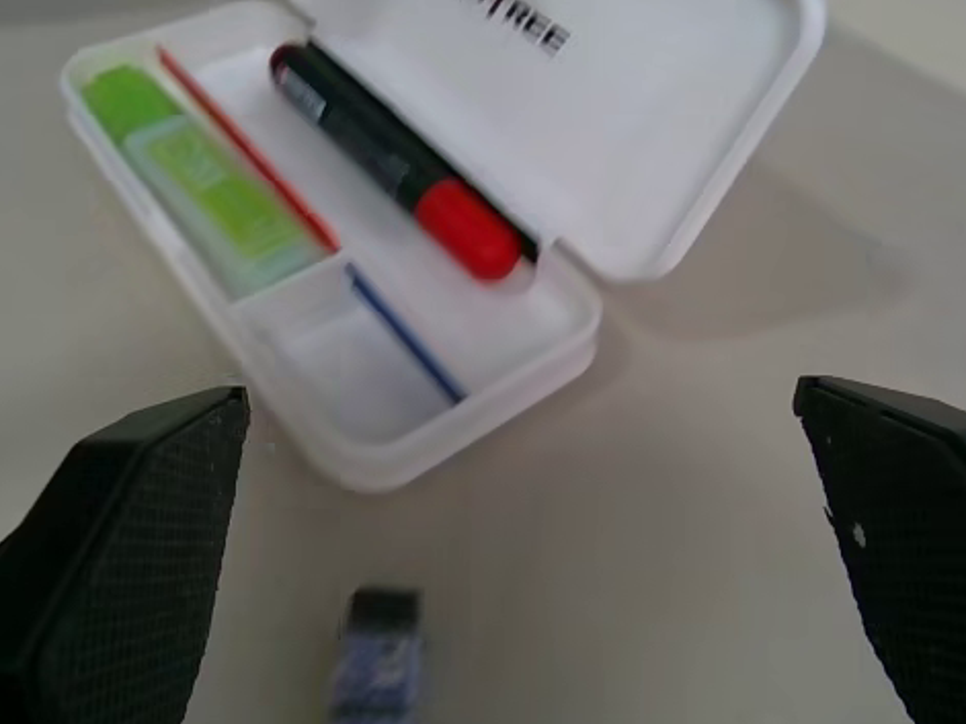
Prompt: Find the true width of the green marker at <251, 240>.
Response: 27 mm

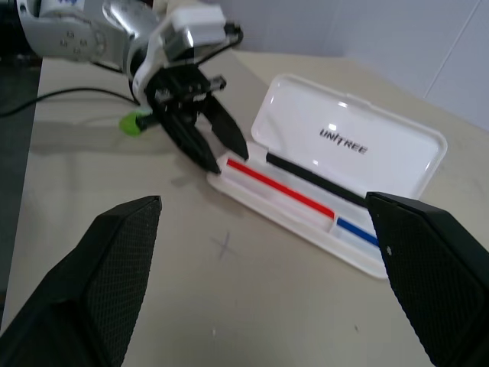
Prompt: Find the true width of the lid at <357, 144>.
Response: 95 mm

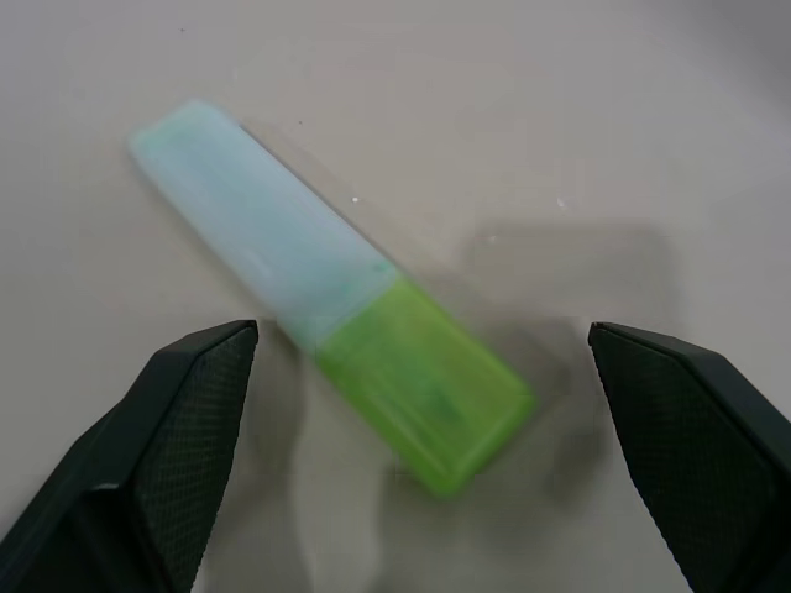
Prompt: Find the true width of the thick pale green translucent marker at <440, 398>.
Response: 27 mm

